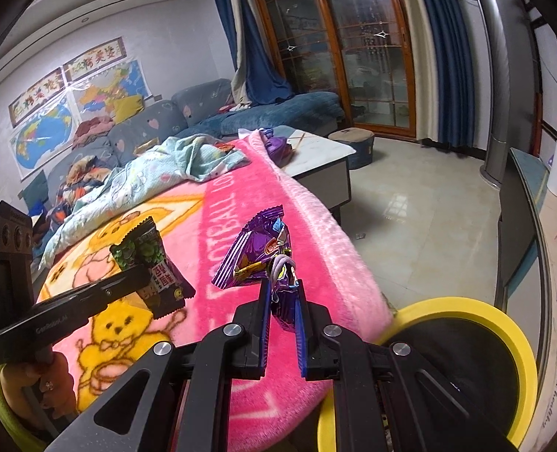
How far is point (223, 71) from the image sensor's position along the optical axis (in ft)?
8.977

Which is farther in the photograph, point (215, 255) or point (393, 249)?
point (393, 249)

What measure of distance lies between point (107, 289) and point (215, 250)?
0.193 meters

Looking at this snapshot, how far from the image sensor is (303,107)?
1.733m

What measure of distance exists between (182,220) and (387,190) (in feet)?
4.038

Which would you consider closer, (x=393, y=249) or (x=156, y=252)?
(x=156, y=252)

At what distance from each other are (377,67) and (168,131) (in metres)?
2.397

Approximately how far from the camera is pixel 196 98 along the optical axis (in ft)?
8.082

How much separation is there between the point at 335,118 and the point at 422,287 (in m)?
1.890

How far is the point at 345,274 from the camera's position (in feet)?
0.734

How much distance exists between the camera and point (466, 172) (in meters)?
1.213

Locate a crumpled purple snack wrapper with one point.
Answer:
[256,251]

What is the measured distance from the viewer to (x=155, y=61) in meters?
2.100

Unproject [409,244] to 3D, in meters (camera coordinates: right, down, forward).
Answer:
(0.606, 0.081, 0.919)

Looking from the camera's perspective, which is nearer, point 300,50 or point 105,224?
point 105,224

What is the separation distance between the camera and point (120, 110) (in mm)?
1982

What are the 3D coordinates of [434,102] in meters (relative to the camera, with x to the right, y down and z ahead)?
(1.207, -0.975, 1.251)

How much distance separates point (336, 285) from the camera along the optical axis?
0.218 metres

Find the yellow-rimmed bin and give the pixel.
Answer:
(519,342)
